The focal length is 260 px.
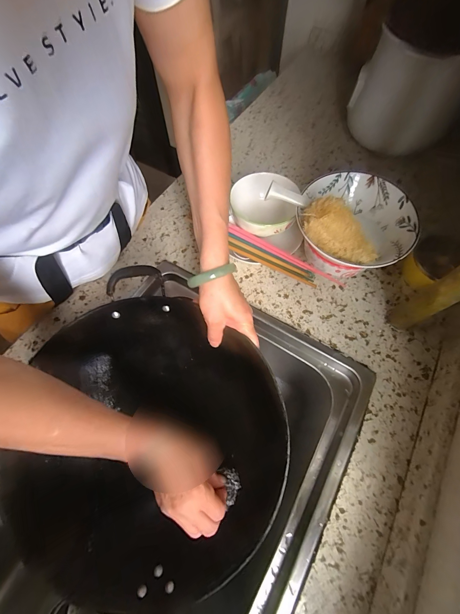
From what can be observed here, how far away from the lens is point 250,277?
1.528 ft

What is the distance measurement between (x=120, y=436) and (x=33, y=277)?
0.24 meters

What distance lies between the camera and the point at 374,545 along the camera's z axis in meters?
0.31

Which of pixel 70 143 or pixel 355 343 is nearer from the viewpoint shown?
pixel 70 143

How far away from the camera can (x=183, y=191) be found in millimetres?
558

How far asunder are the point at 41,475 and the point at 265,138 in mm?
761

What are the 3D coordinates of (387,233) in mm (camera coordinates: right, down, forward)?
(247, -115, 409)

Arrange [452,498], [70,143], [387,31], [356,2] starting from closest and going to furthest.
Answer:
1. [70,143]
2. [452,498]
3. [387,31]
4. [356,2]

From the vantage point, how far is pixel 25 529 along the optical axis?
0.30m

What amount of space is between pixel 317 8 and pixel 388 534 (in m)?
1.25

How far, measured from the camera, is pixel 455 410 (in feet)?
1.08

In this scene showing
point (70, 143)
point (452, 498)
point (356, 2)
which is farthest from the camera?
point (356, 2)

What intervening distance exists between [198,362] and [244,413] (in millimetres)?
105

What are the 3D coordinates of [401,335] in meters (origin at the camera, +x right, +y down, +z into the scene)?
(0.274, 0.045, 0.416)

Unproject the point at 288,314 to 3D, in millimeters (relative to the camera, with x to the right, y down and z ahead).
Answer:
(98, 13, 435)

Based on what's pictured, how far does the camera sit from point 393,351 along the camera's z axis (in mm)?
406

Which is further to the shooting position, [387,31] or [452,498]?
[387,31]

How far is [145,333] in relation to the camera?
39.9 centimetres

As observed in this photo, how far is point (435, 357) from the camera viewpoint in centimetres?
40.2

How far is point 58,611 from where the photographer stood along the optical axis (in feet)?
1.47

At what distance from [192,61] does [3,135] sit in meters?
0.21

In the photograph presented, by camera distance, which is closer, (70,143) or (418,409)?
(70,143)

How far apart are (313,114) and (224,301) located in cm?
63.5
